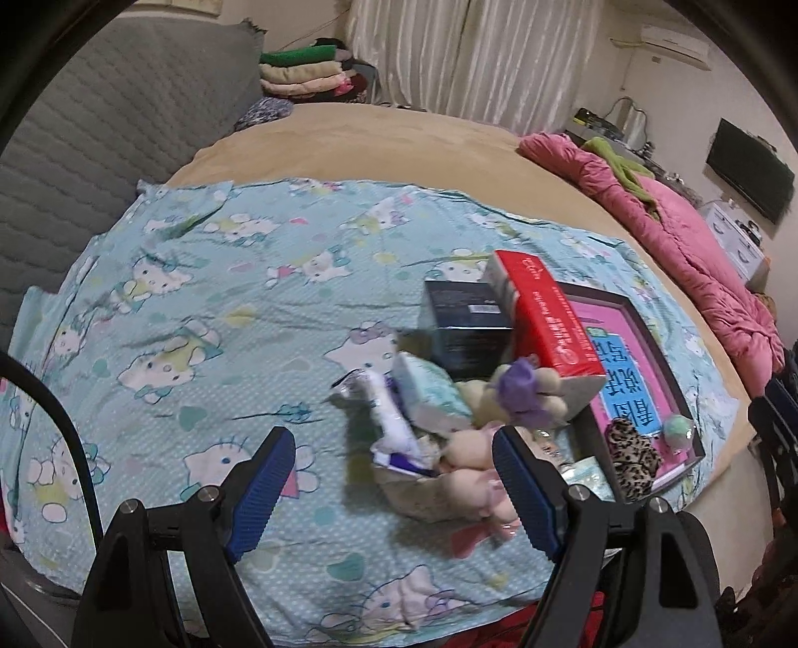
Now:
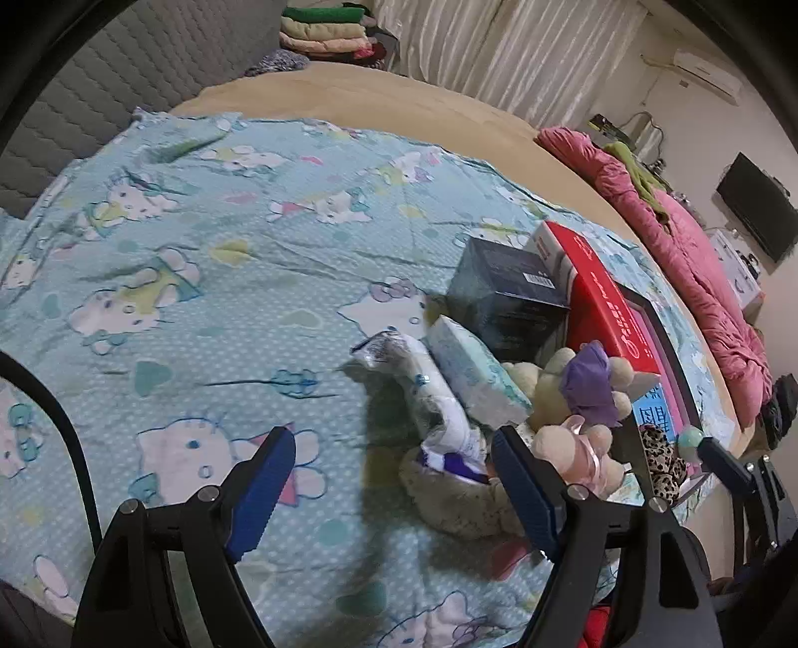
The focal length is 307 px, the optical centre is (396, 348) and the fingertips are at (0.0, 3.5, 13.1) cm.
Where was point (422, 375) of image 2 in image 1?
[375, 400]
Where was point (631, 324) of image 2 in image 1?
[573, 333]
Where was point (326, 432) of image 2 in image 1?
[318, 446]
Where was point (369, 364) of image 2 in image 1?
[345, 395]
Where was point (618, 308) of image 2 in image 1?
[561, 320]
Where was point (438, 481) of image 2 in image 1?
[393, 475]
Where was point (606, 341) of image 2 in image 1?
[543, 353]
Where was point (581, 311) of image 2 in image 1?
[523, 329]
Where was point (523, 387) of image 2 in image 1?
[469, 400]
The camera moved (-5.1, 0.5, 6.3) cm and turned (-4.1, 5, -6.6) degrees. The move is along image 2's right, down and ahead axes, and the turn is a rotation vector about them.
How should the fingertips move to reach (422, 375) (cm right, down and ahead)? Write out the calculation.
In image 1: (375, 400)
Lens distortion: small
Without the rotation = (375, 400) rotated by (4.1, -5, 6.6) degrees = (344, 374)
Shift in x = 344 − 422 = -78 px
Pixels from centre = 344 − 396 = -52 px
Depth = (focal length × move right − pixels from centre × move ahead) / shift = (307 × (-5.1) − (-52) × 6.3) / (-78) = (-1565.7 − (-327.6)) / (-78) = -1238.1 / (-78) = 15.9 cm
Right of the camera = (x − centre x) × depth / focal length = (422 − 396) × 15.9 / 307 = 1.3 cm
Down from the camera = (y − centre y) × depth / focal length = (375 − 348) × 15.9 / 307 = 1.4 cm
Offset = (right, down, depth) − fingertips = (1.3, 1.4, 15.9) − (0.0, 3.5, 13.1) = (1.3, -2.1, 2.8) cm
Would the fingertips close on that exact spot? no
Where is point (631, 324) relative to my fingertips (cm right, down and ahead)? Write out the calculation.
In image 1: (573, 333)
Lens distortion: too large to triangulate
Depth ≈ 19.8 cm
Right of the camera ≈ 19.4 cm
Down from the camera ≈ -2.0 cm
Offset = (right, down, depth) − fingertips = (19.4, -2.0, 19.8) − (0.0, 3.5, 13.1) = (19.4, -5.5, 6.7) cm
Would the fingertips close on that exact spot? no
